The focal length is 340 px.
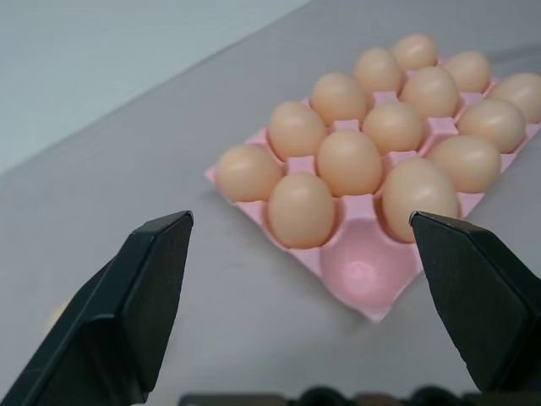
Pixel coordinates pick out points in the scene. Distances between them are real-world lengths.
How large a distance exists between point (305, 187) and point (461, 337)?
0.113 meters

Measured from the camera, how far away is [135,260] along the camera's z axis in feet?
0.225

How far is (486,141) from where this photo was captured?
0.635 feet

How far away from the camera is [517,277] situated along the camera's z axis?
0.213 feet

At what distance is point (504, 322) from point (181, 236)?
0.252ft

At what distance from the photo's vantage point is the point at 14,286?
202mm

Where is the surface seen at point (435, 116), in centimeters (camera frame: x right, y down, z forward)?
(11.5, -6.2, 23.1)

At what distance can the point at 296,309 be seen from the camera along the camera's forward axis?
186 millimetres

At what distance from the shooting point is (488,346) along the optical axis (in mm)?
69

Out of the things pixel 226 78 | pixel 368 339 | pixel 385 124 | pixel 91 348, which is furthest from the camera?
pixel 226 78

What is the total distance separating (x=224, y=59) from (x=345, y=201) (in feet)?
0.775

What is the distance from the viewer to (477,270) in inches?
2.87

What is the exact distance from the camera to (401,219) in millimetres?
175

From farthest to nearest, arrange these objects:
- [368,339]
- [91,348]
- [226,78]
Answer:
[226,78] → [368,339] → [91,348]

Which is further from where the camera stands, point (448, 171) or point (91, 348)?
point (448, 171)

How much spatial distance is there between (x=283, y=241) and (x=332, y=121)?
0.102 metres

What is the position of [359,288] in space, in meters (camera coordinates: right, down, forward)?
(0.050, 0.048, 0.189)

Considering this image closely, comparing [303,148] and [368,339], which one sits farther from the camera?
[303,148]

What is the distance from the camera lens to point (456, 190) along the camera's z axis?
19.3 centimetres

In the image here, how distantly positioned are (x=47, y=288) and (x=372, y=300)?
190mm

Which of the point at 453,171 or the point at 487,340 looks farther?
the point at 453,171

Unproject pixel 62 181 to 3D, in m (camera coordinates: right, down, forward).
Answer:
(-0.158, -0.018, 0.253)

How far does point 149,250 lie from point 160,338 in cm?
2.1
